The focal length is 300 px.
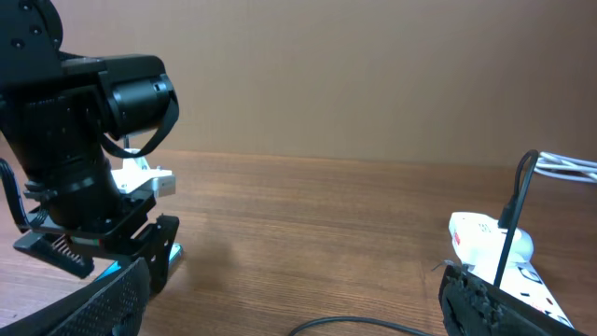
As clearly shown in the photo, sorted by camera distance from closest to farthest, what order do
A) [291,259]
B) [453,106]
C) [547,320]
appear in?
1. [547,320]
2. [291,259]
3. [453,106]

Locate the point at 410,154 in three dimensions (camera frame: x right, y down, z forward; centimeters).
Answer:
(23.5, -2.6, 61.5)

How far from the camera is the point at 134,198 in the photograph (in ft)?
0.933

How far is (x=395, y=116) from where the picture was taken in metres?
0.586

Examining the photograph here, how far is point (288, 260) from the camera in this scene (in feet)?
1.209

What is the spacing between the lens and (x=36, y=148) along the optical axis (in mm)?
222

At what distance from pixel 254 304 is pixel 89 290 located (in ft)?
0.868

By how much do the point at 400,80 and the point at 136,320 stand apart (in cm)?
56.5

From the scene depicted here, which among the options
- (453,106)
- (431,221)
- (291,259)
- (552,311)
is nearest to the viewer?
(552,311)

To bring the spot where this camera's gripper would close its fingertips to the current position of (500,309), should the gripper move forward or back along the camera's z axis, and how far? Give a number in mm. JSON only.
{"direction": "back", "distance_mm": 27}

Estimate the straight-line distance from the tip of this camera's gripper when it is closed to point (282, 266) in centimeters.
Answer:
27.9

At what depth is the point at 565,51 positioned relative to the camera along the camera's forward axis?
1.618ft

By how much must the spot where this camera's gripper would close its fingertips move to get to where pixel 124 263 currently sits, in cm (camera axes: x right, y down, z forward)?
(-14.4, 4.6, 15.8)

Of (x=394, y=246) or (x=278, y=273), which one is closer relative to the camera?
(x=278, y=273)

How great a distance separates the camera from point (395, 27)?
0.520 metres

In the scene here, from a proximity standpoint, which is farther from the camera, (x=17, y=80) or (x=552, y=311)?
(x=552, y=311)

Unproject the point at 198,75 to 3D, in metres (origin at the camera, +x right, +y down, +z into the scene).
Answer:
(-0.200, -0.189, 0.620)

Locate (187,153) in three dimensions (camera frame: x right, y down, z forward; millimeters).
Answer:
(-244, -31, 685)

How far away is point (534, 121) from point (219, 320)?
24.25 inches

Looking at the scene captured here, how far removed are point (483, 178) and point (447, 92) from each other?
17.1 cm

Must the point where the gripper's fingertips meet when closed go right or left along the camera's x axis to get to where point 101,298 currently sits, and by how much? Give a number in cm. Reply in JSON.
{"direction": "left", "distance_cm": 4.7}

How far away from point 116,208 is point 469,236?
352 mm

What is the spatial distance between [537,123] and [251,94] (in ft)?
1.778

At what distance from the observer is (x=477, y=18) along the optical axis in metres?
0.494

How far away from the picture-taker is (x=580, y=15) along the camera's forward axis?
1.541ft

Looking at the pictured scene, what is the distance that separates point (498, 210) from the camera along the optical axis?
1.498ft

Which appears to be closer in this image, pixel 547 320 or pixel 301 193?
pixel 547 320
